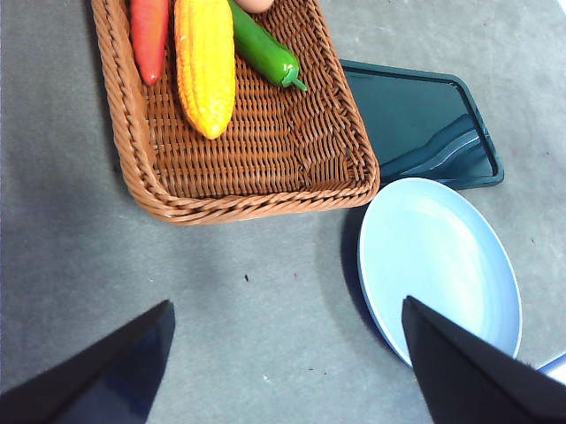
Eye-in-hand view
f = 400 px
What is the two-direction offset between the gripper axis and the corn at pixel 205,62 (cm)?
left 6.4 cm, then up 7.1 cm
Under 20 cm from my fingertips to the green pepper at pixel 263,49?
nope
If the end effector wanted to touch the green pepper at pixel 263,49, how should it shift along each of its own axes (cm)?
left 2.5 cm, then up 8.1 cm, then forward 28.0 cm
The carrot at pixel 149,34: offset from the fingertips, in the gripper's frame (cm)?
left 10.9 cm, then up 9.0 cm, then forward 23.4 cm
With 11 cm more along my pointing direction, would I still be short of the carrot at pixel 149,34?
yep
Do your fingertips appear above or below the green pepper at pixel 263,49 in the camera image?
below
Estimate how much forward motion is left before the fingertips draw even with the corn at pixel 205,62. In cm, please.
around 21.7 cm
